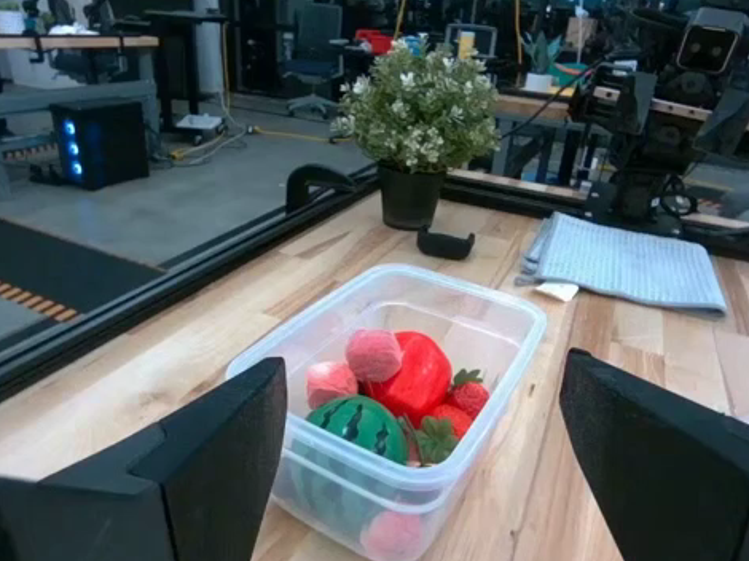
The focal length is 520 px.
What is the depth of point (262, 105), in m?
5.528
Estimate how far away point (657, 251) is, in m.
0.618
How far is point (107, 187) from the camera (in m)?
3.328
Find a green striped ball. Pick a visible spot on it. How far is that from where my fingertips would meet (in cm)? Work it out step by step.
Where the fingertips would meet: at (421, 377), depth ≈ 11.0 cm
Green striped ball: at (360, 426), depth ≈ 25.1 cm
Ahead = object depth - fingertip depth = 25.1 - 11.0 = 14.1 cm
Right of the fingertips ≈ -1.6 cm
Down from the fingertips ≈ 4.9 cm
Total distance = √(ahead² + right² + down²) = √(14.1² + (-1.6)² + 4.9²) = 15.0 cm
